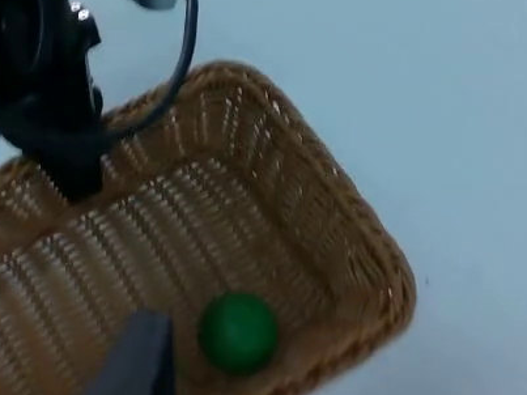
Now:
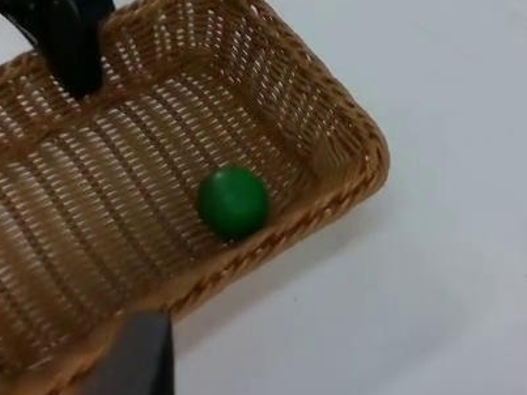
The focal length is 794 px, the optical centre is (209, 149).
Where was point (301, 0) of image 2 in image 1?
[342, 58]
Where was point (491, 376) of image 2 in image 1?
out of view
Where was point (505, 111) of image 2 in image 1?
out of view
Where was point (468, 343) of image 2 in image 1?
out of view
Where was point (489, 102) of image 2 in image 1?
out of view
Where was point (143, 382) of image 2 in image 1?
on the gripper
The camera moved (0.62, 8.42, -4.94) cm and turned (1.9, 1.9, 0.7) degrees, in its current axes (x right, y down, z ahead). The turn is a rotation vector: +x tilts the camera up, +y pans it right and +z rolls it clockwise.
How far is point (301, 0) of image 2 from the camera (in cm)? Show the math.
In image 1: (342, 58)
Lens distortion: small
Corrected for the turn = (342, 58) rotated by (-1.9, -1.9, -0.7) degrees = (314, 84)
Shift in y = 84 - 0 = 84 px
Pixels from centre = 84 - 149 = -65 px
Depth = (focal length * move down - pixels from centre * move ahead) / shift = (794 * 8.42 - (-65) * (-4.94)) / 84 = (6685.48 - 321.1) / 84 = 6364.38 / 84 = 75.8 cm
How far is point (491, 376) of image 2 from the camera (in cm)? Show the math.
In image 1: out of view, so can't triangulate
Depth by eye: about 52.4 cm
